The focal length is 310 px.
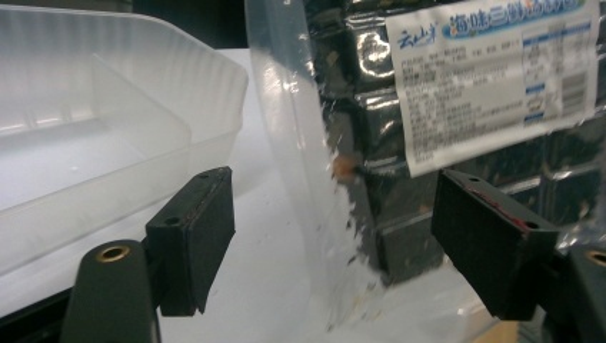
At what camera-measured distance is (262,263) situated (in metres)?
0.224

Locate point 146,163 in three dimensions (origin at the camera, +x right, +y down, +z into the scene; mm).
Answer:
(-97, -5, 192)

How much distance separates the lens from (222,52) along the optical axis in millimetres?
534

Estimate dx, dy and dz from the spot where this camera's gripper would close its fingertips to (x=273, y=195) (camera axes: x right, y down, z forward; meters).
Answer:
(-0.036, 0.016, 0.173)

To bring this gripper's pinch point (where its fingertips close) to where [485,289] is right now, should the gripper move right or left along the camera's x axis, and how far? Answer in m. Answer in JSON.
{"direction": "right", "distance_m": 0.036}

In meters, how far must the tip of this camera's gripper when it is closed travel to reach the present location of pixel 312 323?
0.127

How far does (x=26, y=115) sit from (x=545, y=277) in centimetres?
32.6

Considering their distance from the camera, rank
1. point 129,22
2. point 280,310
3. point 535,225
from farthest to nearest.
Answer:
point 129,22, point 280,310, point 535,225

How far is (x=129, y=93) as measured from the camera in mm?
238

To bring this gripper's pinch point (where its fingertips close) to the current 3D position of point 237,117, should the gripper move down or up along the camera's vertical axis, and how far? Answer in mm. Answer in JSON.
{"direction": "up", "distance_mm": 52}

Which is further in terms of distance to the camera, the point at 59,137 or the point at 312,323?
the point at 59,137

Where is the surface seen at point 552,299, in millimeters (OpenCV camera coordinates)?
(52, 27, 64)

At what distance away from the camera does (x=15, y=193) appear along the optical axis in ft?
0.663

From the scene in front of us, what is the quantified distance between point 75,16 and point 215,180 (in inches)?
9.39

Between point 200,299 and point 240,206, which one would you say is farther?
point 240,206

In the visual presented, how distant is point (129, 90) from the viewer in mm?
237

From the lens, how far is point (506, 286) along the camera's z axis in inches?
2.75

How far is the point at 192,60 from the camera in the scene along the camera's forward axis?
278mm

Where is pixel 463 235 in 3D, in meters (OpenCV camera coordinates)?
(0.045, 0.018, 0.086)

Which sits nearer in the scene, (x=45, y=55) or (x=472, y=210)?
(x=472, y=210)

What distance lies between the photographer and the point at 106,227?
204 millimetres

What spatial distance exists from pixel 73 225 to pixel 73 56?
15.0 centimetres

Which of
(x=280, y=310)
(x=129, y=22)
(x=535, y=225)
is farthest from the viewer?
(x=129, y=22)

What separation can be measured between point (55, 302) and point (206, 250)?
30mm

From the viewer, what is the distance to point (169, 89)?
0.991ft

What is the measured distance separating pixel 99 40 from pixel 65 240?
16.9cm

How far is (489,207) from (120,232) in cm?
21.4
